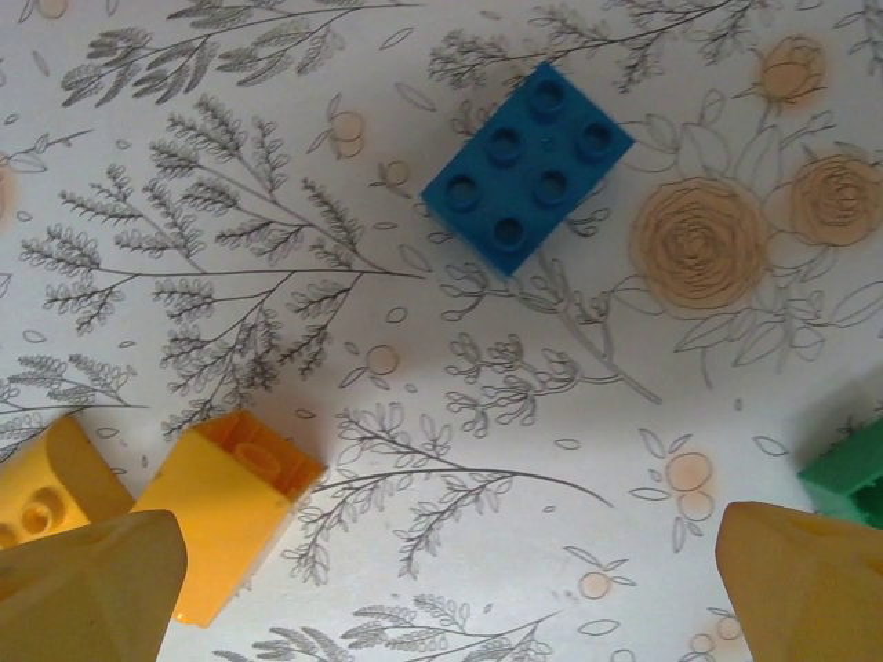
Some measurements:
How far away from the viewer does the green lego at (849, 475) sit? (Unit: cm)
13.4 cm

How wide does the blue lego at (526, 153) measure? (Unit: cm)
3.1 cm

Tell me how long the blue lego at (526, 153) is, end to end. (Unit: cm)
4.8 cm

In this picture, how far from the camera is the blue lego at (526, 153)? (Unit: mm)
137 mm

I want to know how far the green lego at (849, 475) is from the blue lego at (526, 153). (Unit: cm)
11.5 cm

